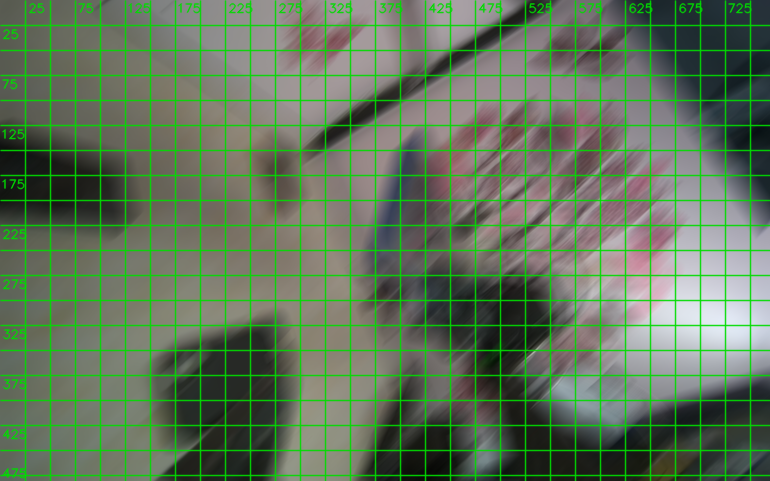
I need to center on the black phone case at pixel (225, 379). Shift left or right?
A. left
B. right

A. left

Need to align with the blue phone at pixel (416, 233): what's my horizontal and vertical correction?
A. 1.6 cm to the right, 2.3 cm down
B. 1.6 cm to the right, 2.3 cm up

B. 1.6 cm to the right, 2.3 cm up

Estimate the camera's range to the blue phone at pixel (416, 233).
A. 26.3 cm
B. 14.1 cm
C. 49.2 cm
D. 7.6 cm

B. 14.1 cm

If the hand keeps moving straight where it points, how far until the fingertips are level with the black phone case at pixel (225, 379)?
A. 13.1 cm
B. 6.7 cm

A. 13.1 cm

